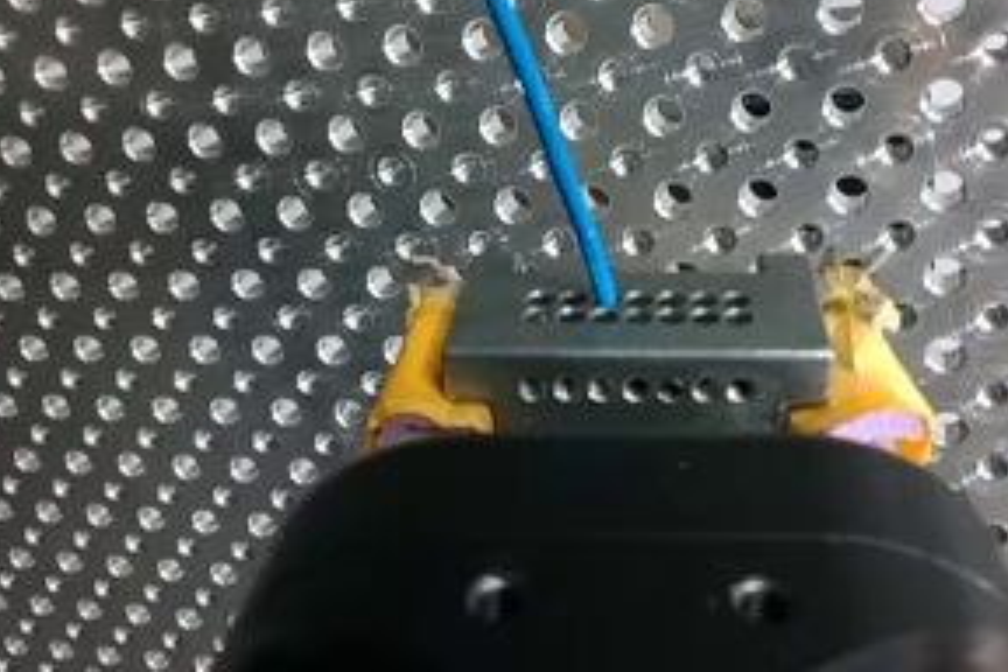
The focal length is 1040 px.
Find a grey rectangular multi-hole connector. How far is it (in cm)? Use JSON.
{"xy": [691, 362], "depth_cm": 11.7}
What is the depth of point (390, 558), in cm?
7.7
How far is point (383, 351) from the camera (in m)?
0.28
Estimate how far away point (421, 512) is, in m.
0.08
